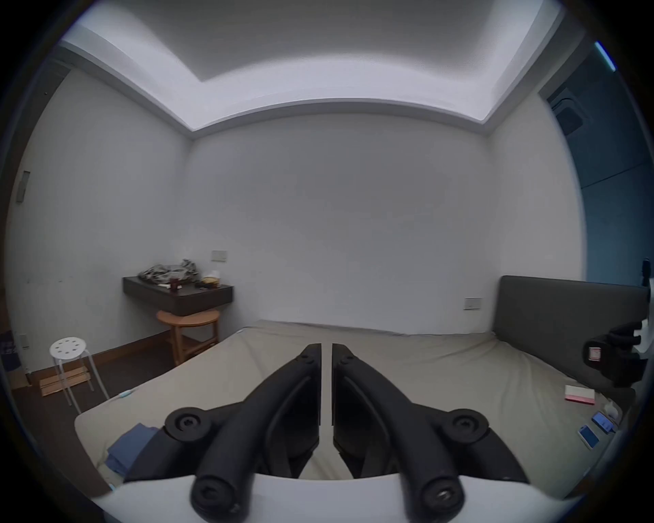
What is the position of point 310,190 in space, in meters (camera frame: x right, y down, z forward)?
(-0.136, -0.577, 1.475)

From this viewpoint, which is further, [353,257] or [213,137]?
[213,137]

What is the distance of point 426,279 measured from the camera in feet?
4.431

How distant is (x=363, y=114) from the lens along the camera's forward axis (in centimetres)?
141.8

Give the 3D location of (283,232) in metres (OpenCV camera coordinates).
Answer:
(-0.346, -0.239, 1.501)

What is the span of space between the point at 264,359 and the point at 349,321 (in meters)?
0.738

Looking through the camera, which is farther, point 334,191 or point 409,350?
point 334,191

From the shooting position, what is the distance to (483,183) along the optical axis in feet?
4.159

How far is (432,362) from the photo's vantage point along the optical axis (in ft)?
2.894

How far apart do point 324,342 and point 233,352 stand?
0.564m

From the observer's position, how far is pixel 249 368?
30.52 inches

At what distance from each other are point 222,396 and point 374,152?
5.999ft

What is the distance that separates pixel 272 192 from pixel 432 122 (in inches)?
64.18

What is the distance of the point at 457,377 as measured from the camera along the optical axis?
0.698 meters

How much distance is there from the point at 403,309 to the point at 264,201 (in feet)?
4.646

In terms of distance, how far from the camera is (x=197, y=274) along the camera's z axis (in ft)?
5.004

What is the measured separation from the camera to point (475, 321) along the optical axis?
1280mm

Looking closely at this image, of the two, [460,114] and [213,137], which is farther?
[213,137]

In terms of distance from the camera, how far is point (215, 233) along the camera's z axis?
159.3 cm

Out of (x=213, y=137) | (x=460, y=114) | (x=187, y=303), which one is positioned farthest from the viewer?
(x=213, y=137)

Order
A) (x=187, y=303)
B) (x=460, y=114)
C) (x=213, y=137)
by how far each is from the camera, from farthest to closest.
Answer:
1. (x=213, y=137)
2. (x=460, y=114)
3. (x=187, y=303)

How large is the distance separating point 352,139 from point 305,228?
87.9cm

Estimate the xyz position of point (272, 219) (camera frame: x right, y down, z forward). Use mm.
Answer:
(-446, -351, 1515)
